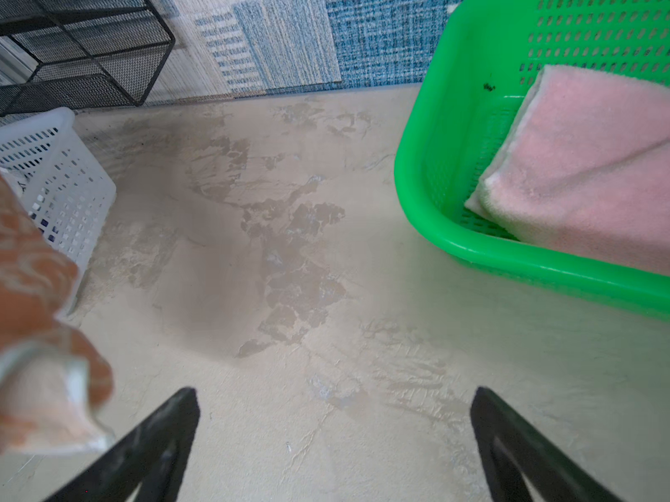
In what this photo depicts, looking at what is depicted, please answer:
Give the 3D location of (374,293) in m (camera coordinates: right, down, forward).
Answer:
(0.037, 0.037, 0.261)

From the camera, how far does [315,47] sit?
0.388 m

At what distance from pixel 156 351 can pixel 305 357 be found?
16.5 centimetres

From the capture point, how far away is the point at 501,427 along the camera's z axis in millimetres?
80

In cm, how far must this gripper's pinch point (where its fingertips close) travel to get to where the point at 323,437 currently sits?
15.7

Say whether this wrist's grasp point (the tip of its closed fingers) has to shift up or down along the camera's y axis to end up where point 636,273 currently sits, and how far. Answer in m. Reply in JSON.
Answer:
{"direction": "up", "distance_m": 0.039}

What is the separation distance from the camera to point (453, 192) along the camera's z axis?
269 millimetres

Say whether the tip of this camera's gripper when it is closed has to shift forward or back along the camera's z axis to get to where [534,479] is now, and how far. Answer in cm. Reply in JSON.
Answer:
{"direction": "back", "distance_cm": 2.7}

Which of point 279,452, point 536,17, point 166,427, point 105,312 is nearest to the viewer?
point 166,427

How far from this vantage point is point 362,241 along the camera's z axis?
0.941ft

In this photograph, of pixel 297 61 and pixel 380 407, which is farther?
pixel 297 61

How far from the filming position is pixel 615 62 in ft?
0.823

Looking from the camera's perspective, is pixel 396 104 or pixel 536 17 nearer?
pixel 536 17

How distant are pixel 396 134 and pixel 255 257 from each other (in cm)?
21.2

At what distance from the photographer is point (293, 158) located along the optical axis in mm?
362

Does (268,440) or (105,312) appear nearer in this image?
(268,440)

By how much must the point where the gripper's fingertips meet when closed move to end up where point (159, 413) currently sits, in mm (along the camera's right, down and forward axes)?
(-48, -7, -15)

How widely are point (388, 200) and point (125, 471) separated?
274 mm

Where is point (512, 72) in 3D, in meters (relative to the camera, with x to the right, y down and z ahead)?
(0.183, -0.172, 0.288)

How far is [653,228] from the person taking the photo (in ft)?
0.661

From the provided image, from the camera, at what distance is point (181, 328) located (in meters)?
0.300

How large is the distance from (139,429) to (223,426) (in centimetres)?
20.5

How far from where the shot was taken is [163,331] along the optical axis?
304 mm

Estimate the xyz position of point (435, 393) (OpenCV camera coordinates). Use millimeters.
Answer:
(76, 102, 217)

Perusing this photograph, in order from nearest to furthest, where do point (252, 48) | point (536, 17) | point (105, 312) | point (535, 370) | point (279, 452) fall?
point (535, 370) < point (279, 452) < point (536, 17) < point (105, 312) < point (252, 48)

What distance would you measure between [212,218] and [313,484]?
11.10 inches

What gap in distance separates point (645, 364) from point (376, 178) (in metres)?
0.252
